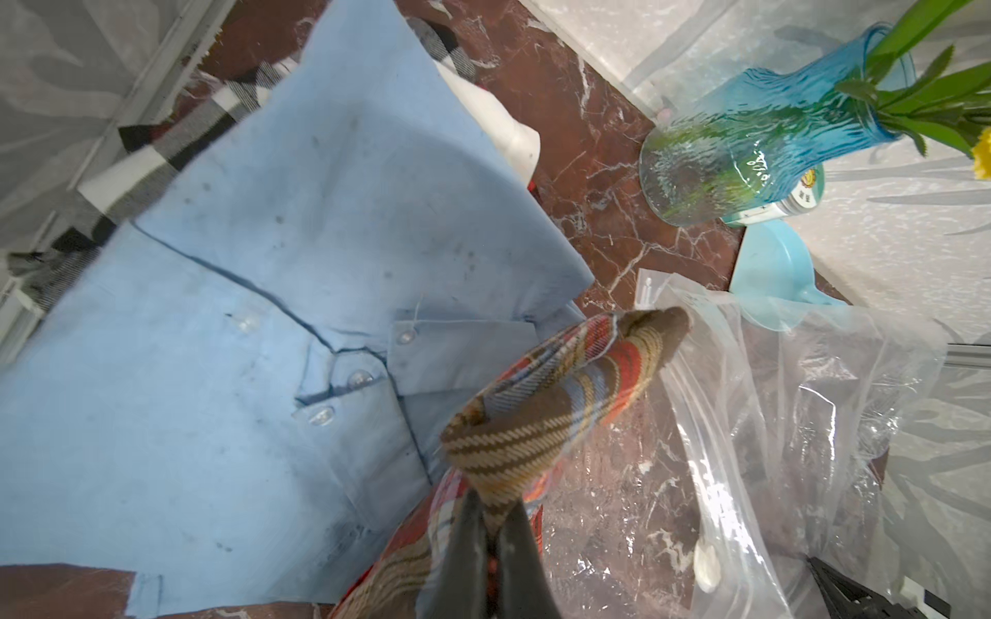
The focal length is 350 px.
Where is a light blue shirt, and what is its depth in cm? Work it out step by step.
Position in the image: (232, 394)
Endpoints: (100, 566), (476, 125)
Apparent size = √((476 − 100)² + (566 − 125)²) = 580 px
Physical size ≈ 27.6 cm
Depth = focal length × physical size / apparent size = 350 × 27.6 / 580 = 16.7 cm
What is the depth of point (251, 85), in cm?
18.5
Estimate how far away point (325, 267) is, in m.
0.161
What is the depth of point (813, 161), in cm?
31.3
